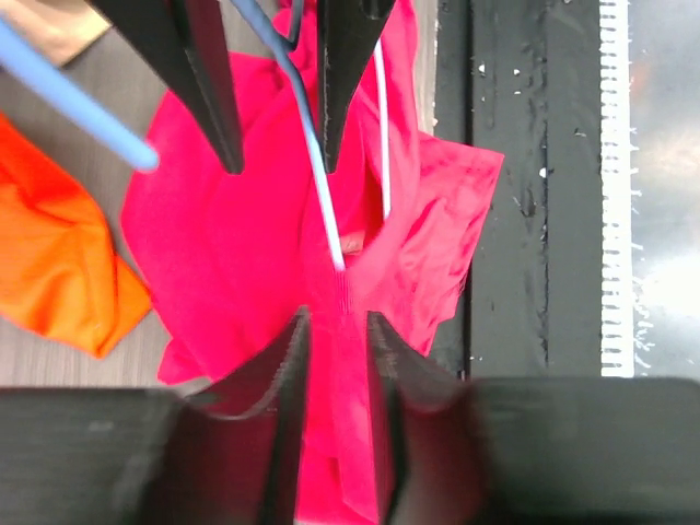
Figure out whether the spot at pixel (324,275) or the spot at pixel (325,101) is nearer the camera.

spot at pixel (325,101)

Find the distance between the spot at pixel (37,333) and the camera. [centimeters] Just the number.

31.5

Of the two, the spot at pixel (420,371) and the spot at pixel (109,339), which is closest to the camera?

spot at pixel (420,371)

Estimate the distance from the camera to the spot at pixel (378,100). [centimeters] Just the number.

30.1

